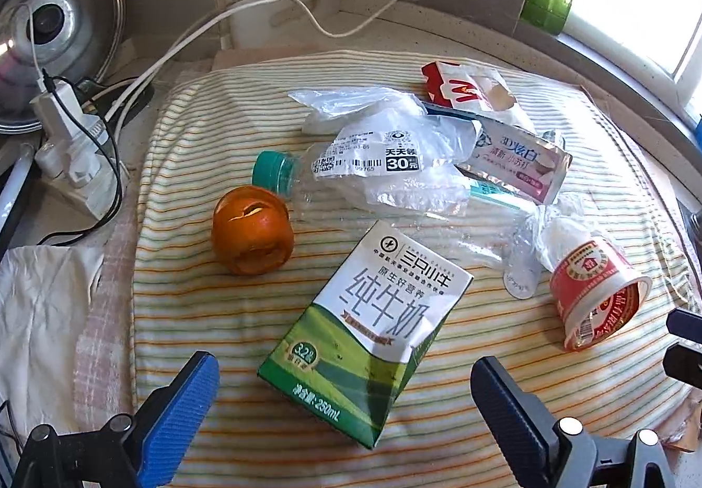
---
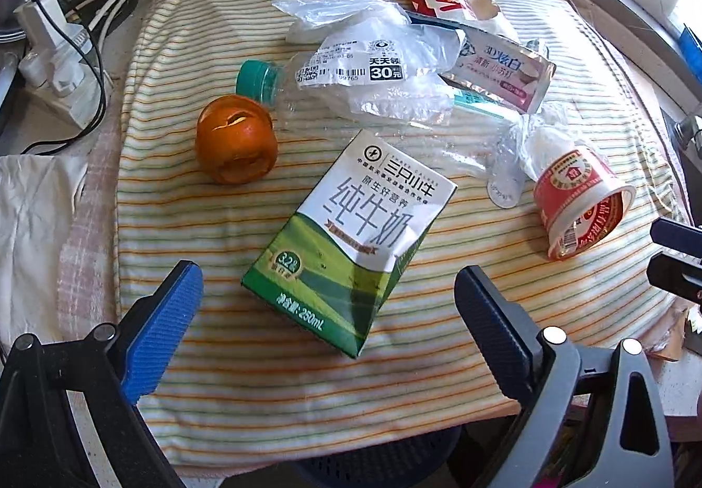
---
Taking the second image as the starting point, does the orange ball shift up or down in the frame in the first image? down
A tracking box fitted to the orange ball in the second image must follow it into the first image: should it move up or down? down
